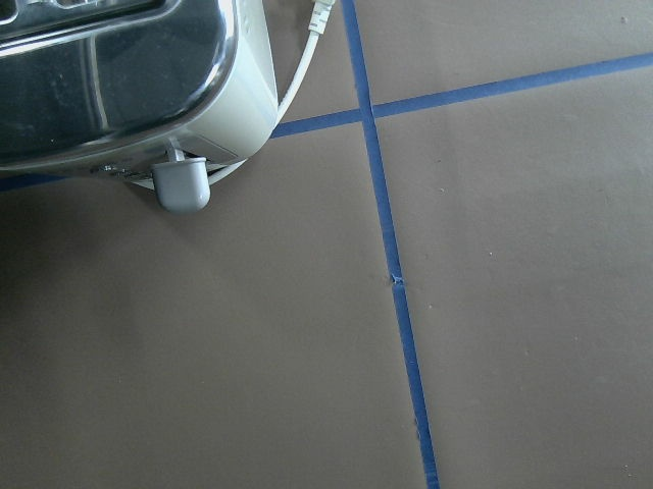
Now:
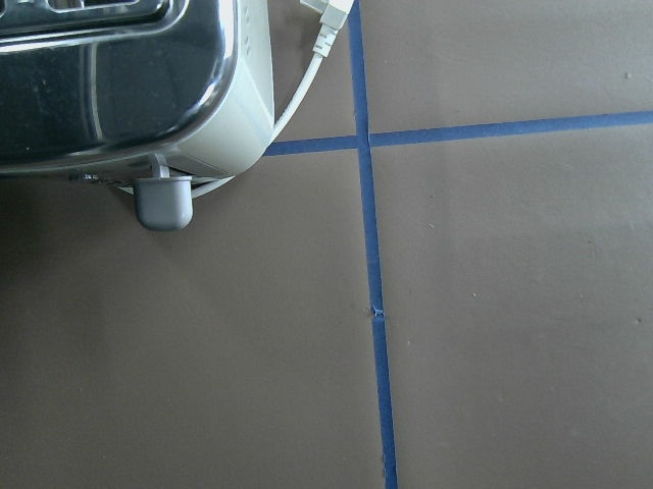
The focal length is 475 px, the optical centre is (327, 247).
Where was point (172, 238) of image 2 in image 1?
[193, 228]
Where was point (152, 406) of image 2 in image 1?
[189, 391]
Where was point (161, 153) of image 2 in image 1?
[174, 136]
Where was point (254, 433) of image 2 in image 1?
[289, 407]
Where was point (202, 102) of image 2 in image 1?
[208, 82]
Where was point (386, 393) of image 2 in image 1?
[412, 358]
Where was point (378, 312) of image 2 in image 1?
[397, 279]
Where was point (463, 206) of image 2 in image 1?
[471, 167]
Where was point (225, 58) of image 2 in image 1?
[227, 38]
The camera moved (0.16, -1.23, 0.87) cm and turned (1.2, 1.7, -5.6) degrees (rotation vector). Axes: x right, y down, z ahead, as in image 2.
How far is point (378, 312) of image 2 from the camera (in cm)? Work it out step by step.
Same point in image 1: (397, 279)
Lens distortion: small
Without the rotation = (397, 279) rotated by (-1.2, -1.7, 5.6) degrees = (379, 295)
Shift in y = 295 − 312 = -17 px
Pixels from centre = 295 − 247 = 48 px
Depth = (focal length × move down − pixels from centre × move ahead) / shift = (475 × (-1.23) − 48 × 0.87) / (-17) = (-584.25 − 41.76) / (-17) = -626.01 / (-17) = 36.8 cm
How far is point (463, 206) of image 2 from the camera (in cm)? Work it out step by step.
Same point in image 1: (471, 167)
Lens distortion: small
Without the rotation = (471, 167) rotated by (-1.2, -1.7, 5.6) degrees = (462, 191)
Shift in y = 191 − 206 = -15 px
Pixels from centre = 191 − 247 = -56 px
Depth = (focal length × move down − pixels from centre × move ahead) / shift = (475 × (-1.23) − (-56) × 0.87) / (-15) = (-584.25 − (-48.72)) / (-15) = -535.53 / (-15) = 35.7 cm
